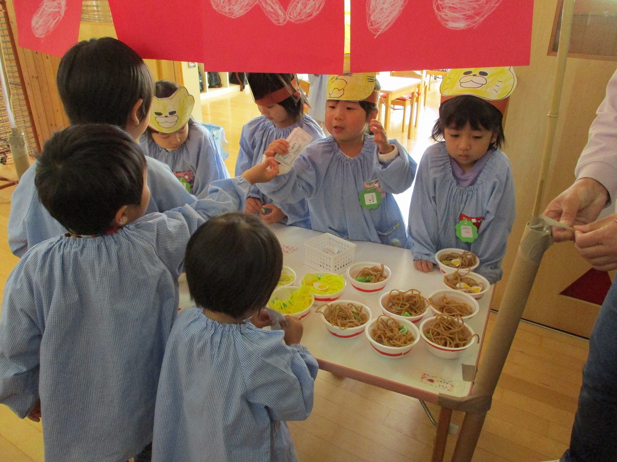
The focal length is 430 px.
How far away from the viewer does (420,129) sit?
5953 millimetres

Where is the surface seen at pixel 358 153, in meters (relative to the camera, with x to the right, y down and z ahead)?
(0.22, -0.34, 1.90)

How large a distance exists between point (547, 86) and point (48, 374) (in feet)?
7.46

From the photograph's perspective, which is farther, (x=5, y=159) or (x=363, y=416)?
(x=5, y=159)

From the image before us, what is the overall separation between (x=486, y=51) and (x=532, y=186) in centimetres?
148

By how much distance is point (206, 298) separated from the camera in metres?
0.96

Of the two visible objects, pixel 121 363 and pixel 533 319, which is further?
pixel 533 319

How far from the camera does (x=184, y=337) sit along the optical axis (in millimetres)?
1001

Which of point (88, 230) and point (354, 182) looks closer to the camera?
point (88, 230)

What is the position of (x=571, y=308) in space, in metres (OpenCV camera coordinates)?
(1.45, 0.43, 2.36)

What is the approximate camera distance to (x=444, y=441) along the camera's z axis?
3.96 feet

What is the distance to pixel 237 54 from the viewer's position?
1177 millimetres

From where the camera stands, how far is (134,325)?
3.50 ft

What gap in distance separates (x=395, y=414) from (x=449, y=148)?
117 centimetres

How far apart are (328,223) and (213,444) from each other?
1154 millimetres

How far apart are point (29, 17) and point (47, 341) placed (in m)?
1.31

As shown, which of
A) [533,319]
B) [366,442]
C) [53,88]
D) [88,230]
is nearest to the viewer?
[88,230]

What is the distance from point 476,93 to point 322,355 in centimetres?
108

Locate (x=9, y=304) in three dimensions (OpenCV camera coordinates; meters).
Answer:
(-0.70, 0.17, 1.01)

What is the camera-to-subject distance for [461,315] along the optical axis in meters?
1.29

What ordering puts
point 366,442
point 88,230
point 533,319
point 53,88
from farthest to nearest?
point 53,88 > point 533,319 > point 366,442 > point 88,230

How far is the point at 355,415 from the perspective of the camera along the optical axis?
75.1 inches

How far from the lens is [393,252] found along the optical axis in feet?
5.57
